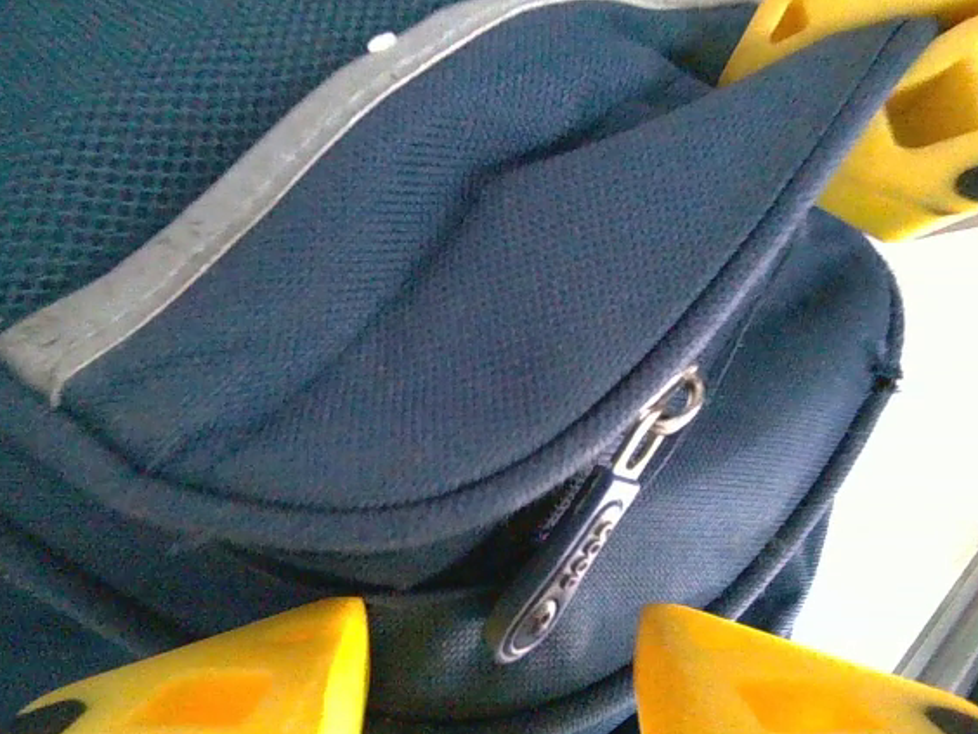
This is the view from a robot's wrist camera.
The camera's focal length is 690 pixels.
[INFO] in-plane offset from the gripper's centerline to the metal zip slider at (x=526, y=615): Right 3 millimeters / up 4 millimeters.
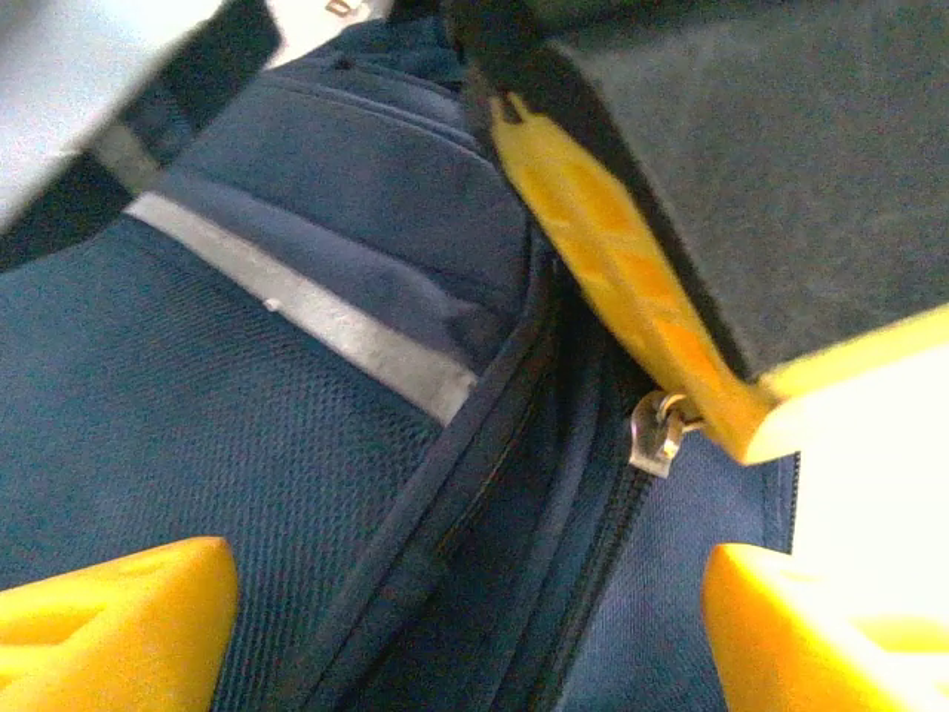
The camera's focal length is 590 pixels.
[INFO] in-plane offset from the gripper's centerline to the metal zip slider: Right 30 millimeters / up 22 millimeters.
